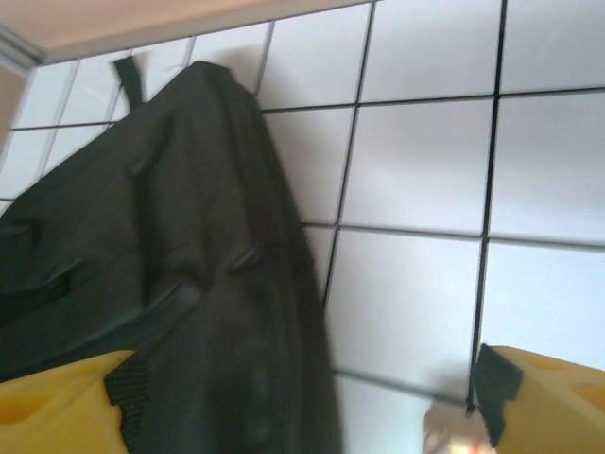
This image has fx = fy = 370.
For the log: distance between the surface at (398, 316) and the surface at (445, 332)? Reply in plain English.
~30 millimetres
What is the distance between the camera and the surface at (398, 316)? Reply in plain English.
Maybe 245 millimetres.
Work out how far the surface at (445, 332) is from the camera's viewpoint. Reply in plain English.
Roughly 231 millimetres.
